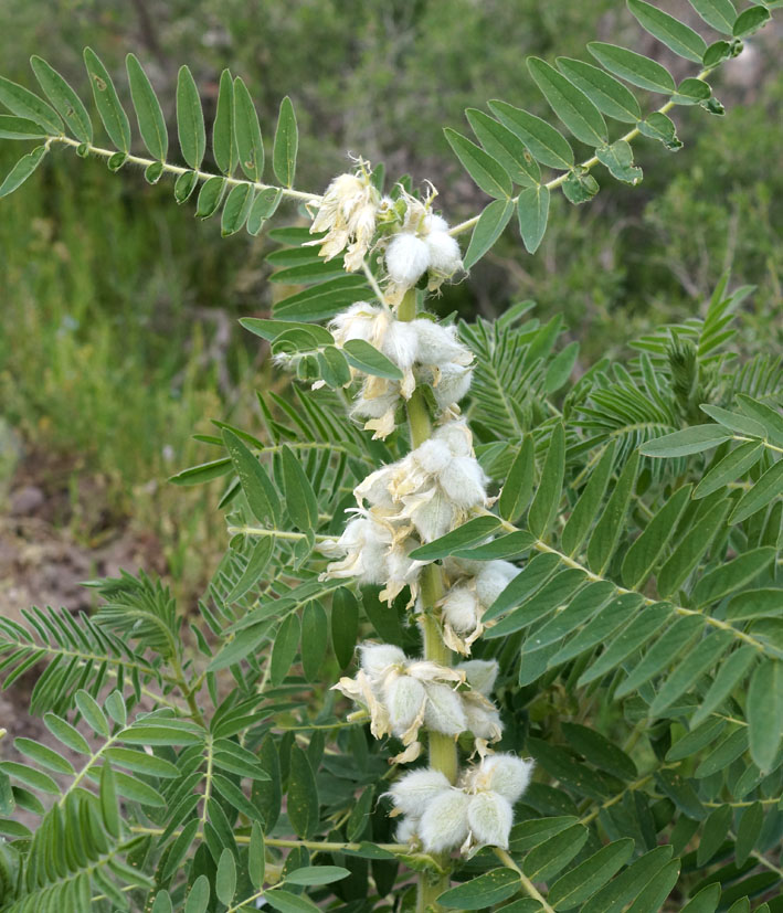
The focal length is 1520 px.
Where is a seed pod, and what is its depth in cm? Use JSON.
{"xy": [418, 791], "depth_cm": 42.9}
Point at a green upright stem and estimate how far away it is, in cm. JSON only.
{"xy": [432, 633], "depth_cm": 43.6}
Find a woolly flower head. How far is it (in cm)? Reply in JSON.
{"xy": [416, 697], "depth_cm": 42.1}
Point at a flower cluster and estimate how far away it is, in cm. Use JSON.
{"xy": [409, 511], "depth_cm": 41.5}
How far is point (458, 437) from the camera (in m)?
0.42
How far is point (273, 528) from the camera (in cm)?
46.4
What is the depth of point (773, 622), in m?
0.38
